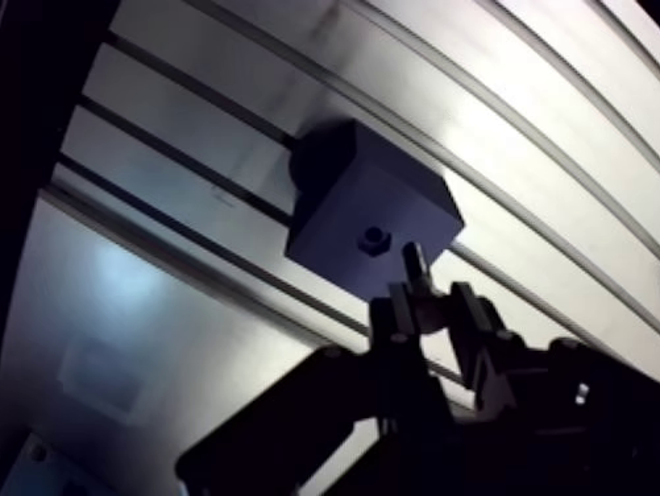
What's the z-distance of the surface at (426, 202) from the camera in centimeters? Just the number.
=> 27.2
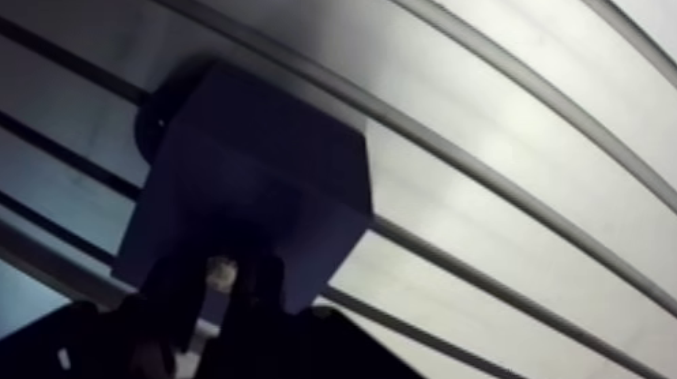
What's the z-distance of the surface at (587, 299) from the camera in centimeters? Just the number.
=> 27.6
